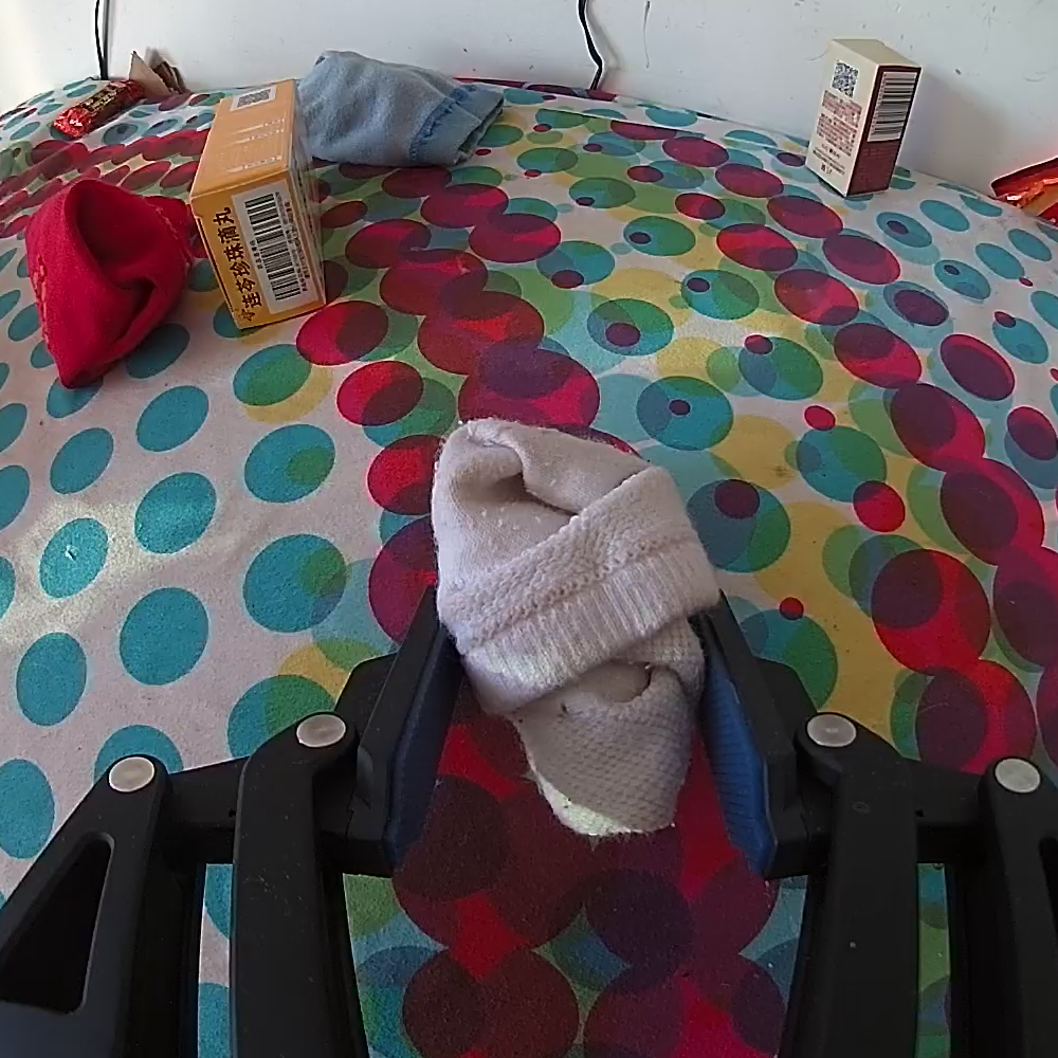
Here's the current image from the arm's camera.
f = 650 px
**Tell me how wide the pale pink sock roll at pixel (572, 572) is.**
I'd estimate 4.2 centimetres.

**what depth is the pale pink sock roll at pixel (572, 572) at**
9.7 centimetres.

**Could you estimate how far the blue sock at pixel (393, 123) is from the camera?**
Maybe 23.2 centimetres.

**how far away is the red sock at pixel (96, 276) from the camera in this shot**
Depth: 14.2 centimetres.

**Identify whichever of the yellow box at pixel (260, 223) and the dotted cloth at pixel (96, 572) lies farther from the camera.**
The yellow box sits farther back.

